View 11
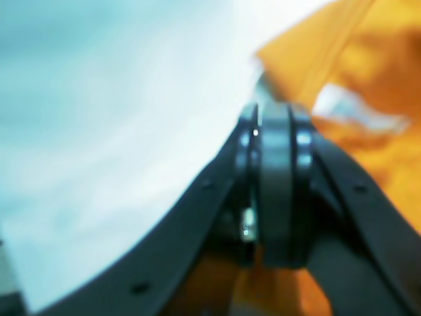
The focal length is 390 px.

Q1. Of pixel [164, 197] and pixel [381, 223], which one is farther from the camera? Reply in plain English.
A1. Out of pixel [381, 223] and pixel [164, 197], the one further from the camera is pixel [164, 197].

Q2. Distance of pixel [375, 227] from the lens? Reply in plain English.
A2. Looking through the camera, pixel [375, 227] is about 2.8 in away.

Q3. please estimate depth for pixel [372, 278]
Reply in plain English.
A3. The range from the camera to pixel [372, 278] is 2.5 in.

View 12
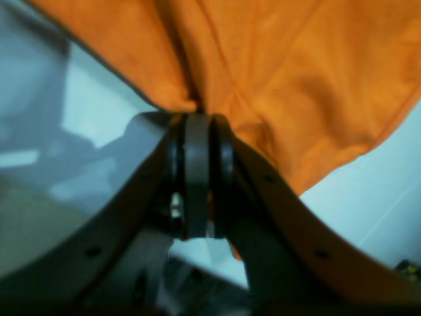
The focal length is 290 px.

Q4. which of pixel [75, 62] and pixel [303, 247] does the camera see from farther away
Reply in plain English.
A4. Of pixel [75, 62] and pixel [303, 247], the one farther from the camera is pixel [75, 62].

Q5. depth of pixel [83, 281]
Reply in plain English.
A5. The z-distance from the camera to pixel [83, 281] is 2.0 in.

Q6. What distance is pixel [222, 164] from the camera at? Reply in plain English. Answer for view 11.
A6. From the lens, pixel [222, 164] is about 3.8 in away.

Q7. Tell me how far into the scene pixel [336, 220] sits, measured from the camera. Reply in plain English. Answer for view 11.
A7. Pixel [336, 220] appears at a camera distance of 3.2 in.

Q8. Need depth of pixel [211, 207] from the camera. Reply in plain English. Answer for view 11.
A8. Measured from the camera, pixel [211, 207] is 3.2 in away.

